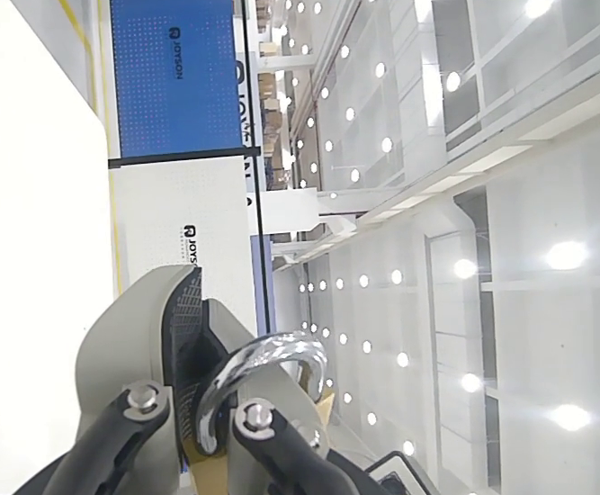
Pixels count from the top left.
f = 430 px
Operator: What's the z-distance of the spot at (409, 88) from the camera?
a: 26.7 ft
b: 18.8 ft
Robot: b
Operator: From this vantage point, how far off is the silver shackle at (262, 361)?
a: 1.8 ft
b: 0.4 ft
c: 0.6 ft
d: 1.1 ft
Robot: b
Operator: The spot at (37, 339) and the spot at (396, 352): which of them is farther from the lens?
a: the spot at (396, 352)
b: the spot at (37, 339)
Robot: a
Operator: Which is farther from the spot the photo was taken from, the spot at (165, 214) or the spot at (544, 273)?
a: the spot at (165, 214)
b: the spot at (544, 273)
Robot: b
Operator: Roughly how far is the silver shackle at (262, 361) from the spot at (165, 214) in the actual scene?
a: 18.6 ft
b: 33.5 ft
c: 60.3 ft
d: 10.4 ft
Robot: d
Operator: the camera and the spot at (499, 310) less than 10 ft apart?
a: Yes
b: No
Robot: b
